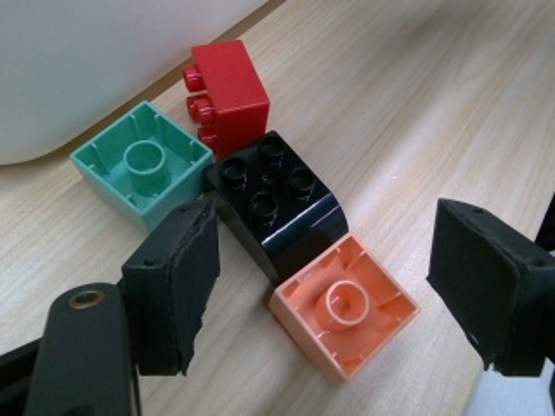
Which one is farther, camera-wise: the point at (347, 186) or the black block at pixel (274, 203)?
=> the point at (347, 186)
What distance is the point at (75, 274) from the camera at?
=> 0.126 m
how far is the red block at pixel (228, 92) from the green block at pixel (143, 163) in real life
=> 0.038 m
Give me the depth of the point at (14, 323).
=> 0.118 m
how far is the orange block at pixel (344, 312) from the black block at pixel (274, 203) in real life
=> 0.040 m
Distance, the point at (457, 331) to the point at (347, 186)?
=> 0.068 m
